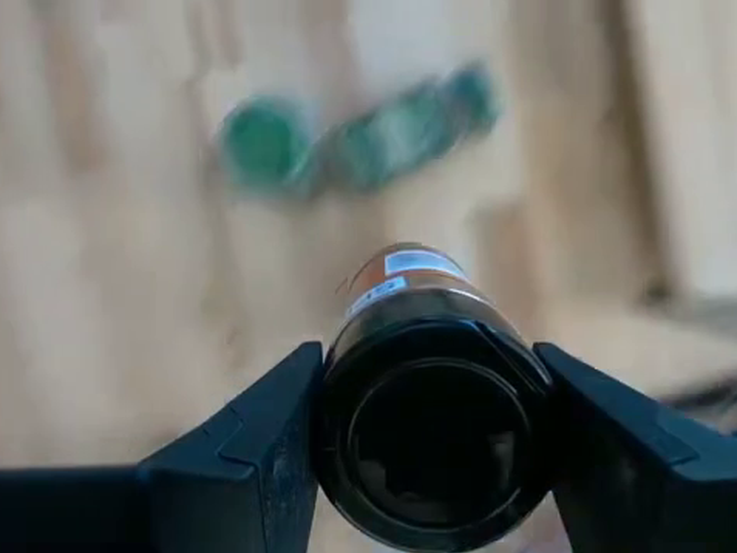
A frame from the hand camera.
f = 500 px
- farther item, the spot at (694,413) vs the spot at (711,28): the spot at (694,413)
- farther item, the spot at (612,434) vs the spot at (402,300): the spot at (402,300)
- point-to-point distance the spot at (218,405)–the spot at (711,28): 408 mm
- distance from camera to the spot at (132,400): 348 mm
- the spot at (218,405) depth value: 352 mm
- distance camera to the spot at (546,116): 352 mm
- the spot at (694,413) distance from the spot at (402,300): 385 mm
